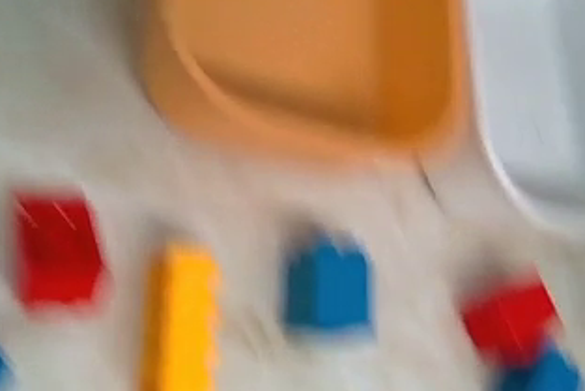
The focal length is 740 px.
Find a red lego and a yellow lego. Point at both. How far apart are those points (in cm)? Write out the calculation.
Red lego: pixel (62, 264), depth ≈ 28.2 cm
Yellow lego: pixel (178, 363), depth ≈ 29.0 cm
Offset in the image plane ≈ 6.0 cm
Depth offset = 29.0 - 28.2 = 0.8 cm
Straight-line distance = √(offset in the image plane² + depth offset²) = √(6.0² + 0.8²) = 6.1 cm
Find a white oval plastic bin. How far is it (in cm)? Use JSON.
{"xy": [572, 130], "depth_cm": 50.7}
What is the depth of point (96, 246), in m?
0.296
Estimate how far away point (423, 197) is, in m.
0.429
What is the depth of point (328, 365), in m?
0.359
